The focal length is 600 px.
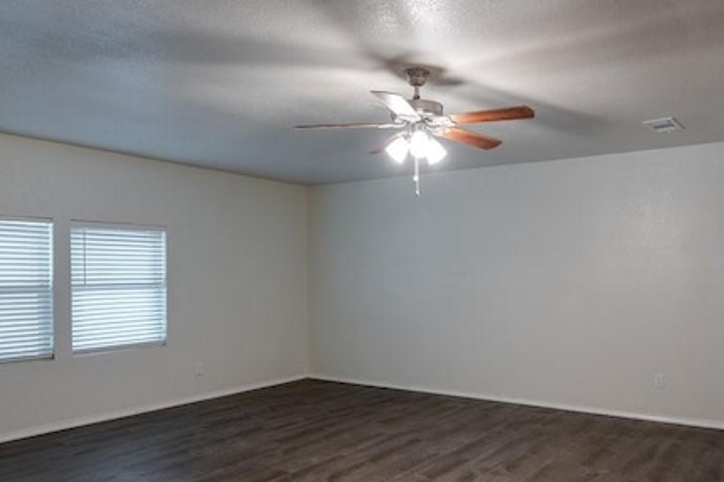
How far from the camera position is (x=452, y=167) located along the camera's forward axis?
616 cm

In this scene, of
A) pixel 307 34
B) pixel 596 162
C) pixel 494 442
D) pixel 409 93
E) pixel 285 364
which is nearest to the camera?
pixel 307 34

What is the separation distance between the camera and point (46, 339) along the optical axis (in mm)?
5203

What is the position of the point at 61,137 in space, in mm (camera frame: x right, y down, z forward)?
(-2382, -815, 5103)

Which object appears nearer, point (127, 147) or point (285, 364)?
point (127, 147)

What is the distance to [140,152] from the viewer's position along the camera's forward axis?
224 inches

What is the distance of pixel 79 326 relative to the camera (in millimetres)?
5410

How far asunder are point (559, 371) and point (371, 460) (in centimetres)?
233

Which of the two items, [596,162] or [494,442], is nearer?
[494,442]

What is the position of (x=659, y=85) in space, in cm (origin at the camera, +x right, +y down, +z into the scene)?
(171, -90, 334)

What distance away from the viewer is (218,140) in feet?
16.6

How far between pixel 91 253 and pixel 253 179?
6.52 feet

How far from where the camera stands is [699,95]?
11.5ft

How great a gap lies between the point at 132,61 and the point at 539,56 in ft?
6.77

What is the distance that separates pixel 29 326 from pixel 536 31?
14.9 feet

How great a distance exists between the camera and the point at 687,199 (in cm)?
490

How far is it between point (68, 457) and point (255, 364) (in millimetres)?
2640

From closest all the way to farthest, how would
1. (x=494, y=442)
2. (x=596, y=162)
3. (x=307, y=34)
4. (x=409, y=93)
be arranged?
(x=307, y=34), (x=409, y=93), (x=494, y=442), (x=596, y=162)

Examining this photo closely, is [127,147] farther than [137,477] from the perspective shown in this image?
Yes

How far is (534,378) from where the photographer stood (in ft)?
18.7

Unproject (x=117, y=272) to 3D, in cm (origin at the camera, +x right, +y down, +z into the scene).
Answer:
(-223, 30, 572)

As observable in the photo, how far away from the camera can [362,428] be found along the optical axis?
4.98 meters

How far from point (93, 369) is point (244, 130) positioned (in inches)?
102
